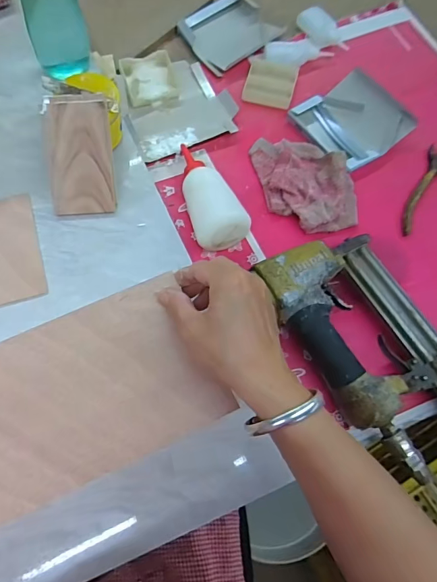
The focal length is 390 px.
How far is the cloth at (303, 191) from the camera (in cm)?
50.8
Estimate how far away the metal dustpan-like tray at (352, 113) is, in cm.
53.9
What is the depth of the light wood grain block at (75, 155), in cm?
46.2
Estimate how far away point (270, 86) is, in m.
0.58
